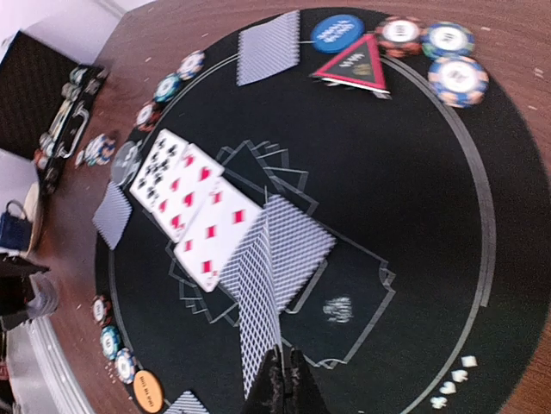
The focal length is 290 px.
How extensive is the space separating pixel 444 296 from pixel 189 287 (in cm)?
20.7

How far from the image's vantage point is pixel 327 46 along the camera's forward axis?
0.773ft

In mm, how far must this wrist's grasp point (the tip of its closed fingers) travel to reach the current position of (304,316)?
105

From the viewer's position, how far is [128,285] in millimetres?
296

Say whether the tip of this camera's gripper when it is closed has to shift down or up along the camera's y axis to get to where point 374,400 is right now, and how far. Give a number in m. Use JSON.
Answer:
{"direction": "down", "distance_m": 0.074}

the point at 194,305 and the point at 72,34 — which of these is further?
the point at 72,34

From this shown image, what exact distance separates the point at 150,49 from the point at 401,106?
1.449 ft

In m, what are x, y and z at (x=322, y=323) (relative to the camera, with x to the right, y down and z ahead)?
(0.029, 0.081, 0.186)

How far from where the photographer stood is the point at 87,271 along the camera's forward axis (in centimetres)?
35.8

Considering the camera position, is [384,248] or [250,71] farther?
[250,71]

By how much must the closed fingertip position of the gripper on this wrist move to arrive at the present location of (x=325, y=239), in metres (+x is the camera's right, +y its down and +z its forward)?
(0.029, -0.031, 0.106)

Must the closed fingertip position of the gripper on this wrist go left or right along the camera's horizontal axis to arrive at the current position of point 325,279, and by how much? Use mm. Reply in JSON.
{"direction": "right", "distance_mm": 30}

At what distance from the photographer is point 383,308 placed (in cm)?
17.0

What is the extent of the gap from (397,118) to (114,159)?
0.358 meters

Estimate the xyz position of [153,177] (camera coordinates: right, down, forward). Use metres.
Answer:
(-0.144, -0.031, 0.311)

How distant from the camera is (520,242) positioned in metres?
0.136

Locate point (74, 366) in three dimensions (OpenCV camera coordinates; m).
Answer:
(-0.331, 0.260, 0.340)

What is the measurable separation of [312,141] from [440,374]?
19.0 cm

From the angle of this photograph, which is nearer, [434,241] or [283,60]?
[434,241]

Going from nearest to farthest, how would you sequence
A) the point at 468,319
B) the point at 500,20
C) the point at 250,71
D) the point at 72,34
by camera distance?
1. the point at 468,319
2. the point at 500,20
3. the point at 250,71
4. the point at 72,34

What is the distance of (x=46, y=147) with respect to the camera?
0.541 meters

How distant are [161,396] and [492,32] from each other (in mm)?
453

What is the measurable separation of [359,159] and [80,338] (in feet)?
1.481

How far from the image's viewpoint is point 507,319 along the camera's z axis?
5.10 inches

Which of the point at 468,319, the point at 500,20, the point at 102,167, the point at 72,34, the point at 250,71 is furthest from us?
the point at 72,34

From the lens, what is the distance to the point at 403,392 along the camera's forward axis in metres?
0.148

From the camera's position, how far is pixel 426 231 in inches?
6.62
